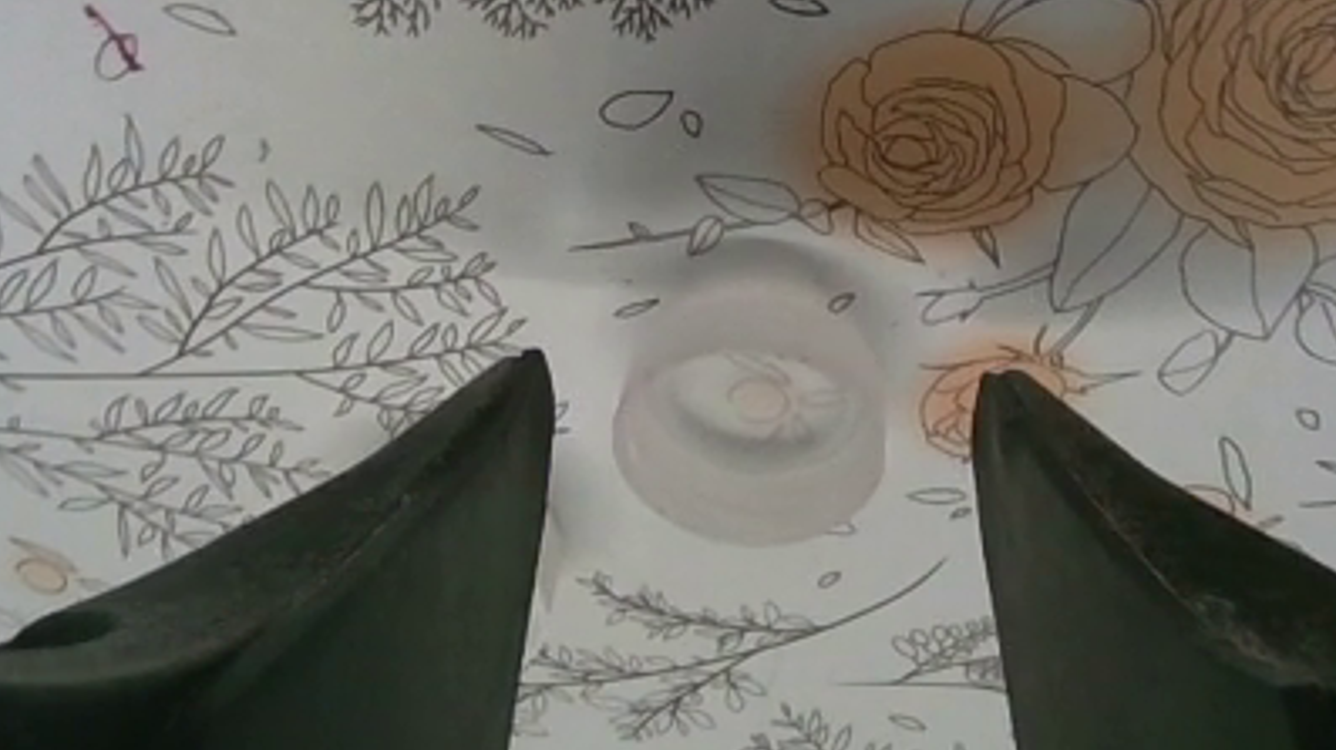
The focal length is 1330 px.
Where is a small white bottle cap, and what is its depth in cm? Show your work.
Position in the image: (748, 428)
Edge pixels: (620, 408), (883, 408)
Size in the image = 883 - 620 = 263 px
Physical size ≈ 3.4 cm
Distance from the camera = focal length * physical size / size in the image = 1330 * 3.4 / 263 = 17.2 cm
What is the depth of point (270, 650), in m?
0.07
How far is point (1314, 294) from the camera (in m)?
0.15
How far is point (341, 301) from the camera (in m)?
0.17
